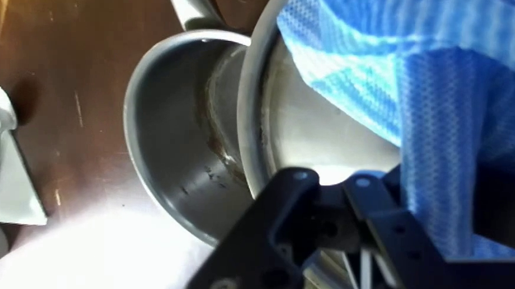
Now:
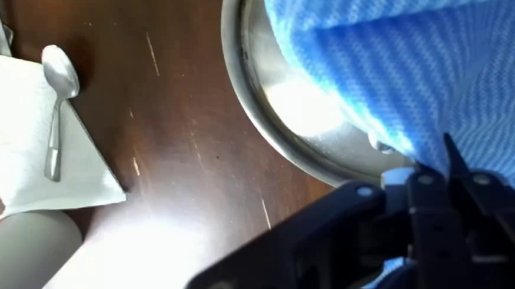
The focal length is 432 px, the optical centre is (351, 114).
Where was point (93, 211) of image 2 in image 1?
[20, 227]
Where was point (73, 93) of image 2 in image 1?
[13, 127]
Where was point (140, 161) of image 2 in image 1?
[61, 194]
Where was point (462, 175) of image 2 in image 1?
on the gripper
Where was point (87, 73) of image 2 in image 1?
[26, 113]
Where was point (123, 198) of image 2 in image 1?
[44, 222]
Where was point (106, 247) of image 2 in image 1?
[27, 260]
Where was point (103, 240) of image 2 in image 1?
[27, 252]
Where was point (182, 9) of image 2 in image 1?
[104, 78]
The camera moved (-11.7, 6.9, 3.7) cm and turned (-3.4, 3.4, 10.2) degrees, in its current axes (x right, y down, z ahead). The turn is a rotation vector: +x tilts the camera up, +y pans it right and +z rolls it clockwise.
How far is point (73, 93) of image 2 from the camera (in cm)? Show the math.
In image 1: (13, 127)
Lens distortion: small
With the camera's turn undone = (13, 127) rotated by (3.4, -3.4, -10.2) degrees = (-23, 166)
Shift in x = -23 - 73 = -96 px
Pixels from centre = -23 - 351 = -374 px
Depth = (focal length * move right - pixels from centre * move ahead) / shift = (432 * (-11.7) - (-374) * 3.7) / (-96) = (-5054.4 - (-1383.8)) / (-96) = -3670.6 / (-96) = 38.2 cm
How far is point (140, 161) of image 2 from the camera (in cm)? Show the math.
In image 1: (61, 194)
Lens distortion: small
With the camera's turn undone = (61, 194) rotated by (3.4, -3.4, -10.2) degrees = (44, 224)
Shift in x = 44 - 140 = -96 px
Pixels from centre = 44 - 351 = -307 px
Depth = (focal length * move right - pixels from centre * move ahead) / shift = (432 * (-11.7) - (-307) * 3.7) / (-96) = (-5054.4 - (-1135.9)) / (-96) = -3918.5 / (-96) = 40.8 cm
